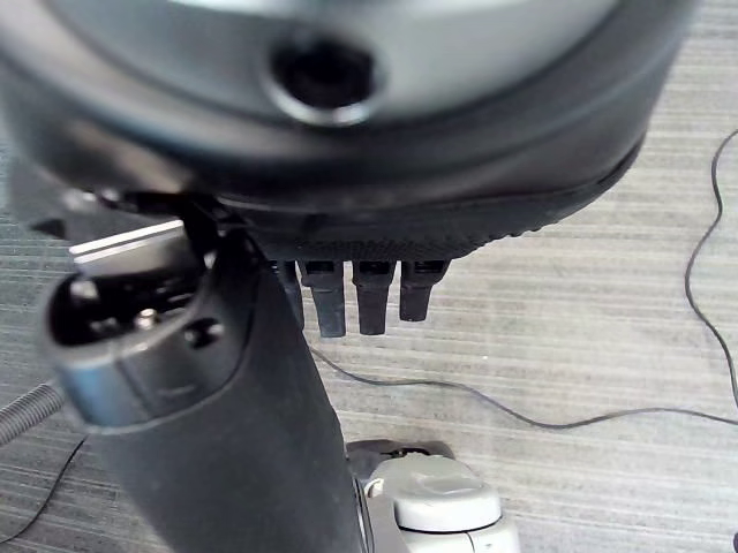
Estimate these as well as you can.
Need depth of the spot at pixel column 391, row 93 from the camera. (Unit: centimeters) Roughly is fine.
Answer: The spot at pixel column 391, row 93 appears at a camera distance of 5 centimetres.
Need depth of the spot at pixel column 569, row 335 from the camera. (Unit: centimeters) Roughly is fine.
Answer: The spot at pixel column 569, row 335 appears at a camera distance of 53 centimetres.
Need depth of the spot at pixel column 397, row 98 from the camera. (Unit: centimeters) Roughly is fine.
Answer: The spot at pixel column 397, row 98 appears at a camera distance of 5 centimetres.
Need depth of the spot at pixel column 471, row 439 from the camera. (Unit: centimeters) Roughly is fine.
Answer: The spot at pixel column 471, row 439 appears at a camera distance of 51 centimetres.
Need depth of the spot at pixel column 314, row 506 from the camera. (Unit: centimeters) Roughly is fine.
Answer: The spot at pixel column 314, row 506 appears at a camera distance of 8 centimetres.
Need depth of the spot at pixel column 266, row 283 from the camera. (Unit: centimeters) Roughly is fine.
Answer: The spot at pixel column 266, row 283 appears at a camera distance of 7 centimetres.
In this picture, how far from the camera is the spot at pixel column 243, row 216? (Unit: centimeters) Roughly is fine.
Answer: The camera is separated from the spot at pixel column 243, row 216 by 6 centimetres.
